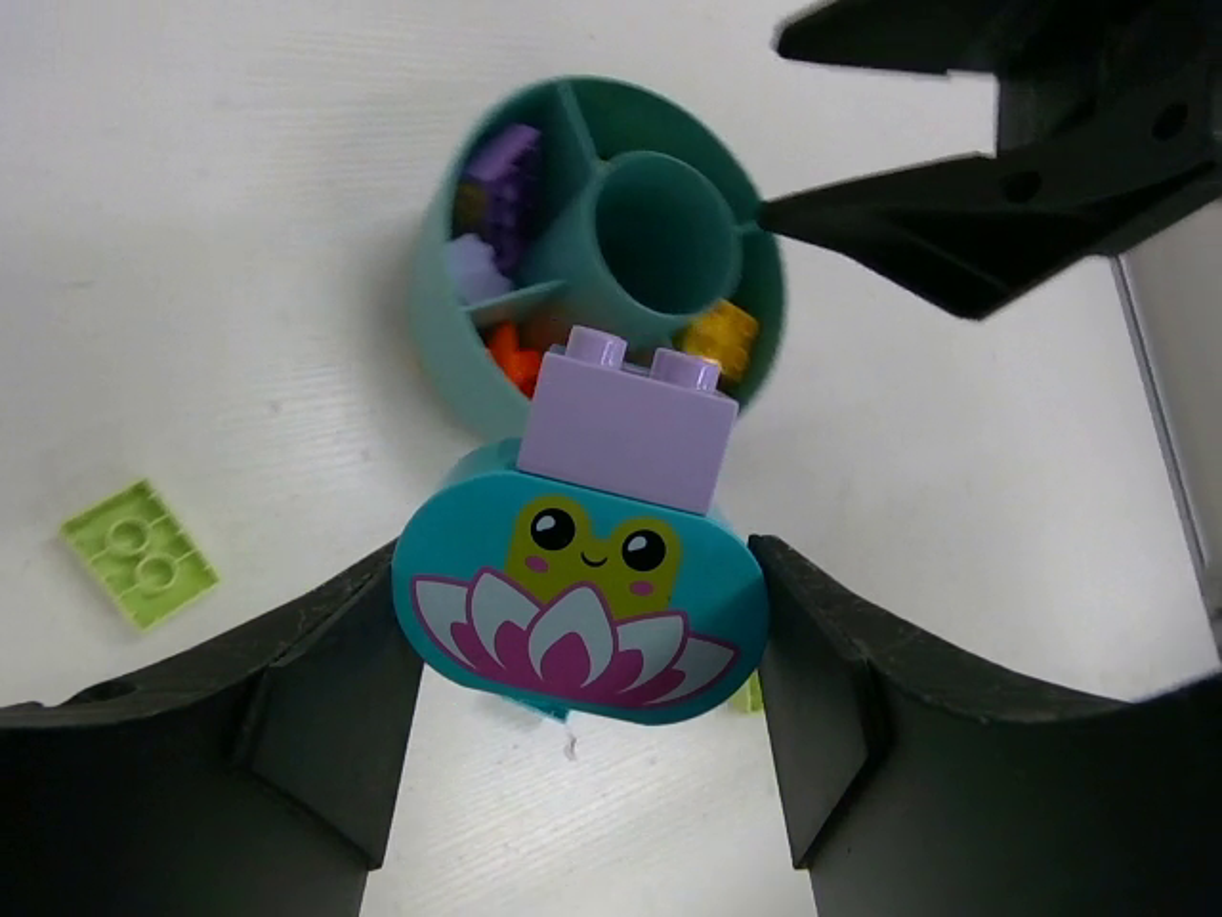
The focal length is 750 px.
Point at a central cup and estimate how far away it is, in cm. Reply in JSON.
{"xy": [642, 249], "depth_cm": 31.4}
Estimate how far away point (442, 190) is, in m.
0.257
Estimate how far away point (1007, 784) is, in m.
0.051
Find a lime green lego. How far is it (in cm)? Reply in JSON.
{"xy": [128, 539], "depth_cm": 26.4}
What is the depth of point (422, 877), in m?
0.313
